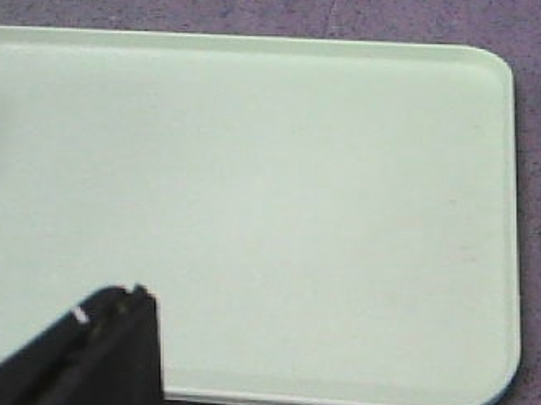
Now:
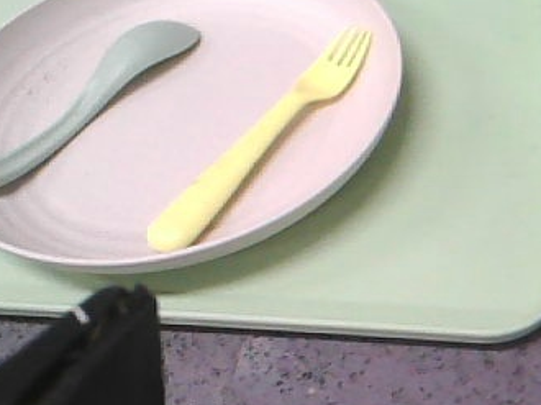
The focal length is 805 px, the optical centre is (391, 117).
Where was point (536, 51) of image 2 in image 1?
[495, 140]
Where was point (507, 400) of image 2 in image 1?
out of view
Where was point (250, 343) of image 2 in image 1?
out of view
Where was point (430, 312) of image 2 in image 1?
[385, 390]
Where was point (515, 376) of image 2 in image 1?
out of view
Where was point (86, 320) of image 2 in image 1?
on the gripper
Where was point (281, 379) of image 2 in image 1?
out of view
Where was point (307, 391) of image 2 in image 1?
out of view
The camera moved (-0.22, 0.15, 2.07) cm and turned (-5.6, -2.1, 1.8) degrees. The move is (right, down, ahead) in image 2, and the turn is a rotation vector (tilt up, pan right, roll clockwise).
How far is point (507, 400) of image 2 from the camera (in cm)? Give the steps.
Match in image 1: out of view, so can't triangulate
Depth ≈ 29.3 cm
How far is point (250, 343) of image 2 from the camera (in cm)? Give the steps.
Match in image 1: out of view, so can't triangulate
Depth ≈ 31.7 cm
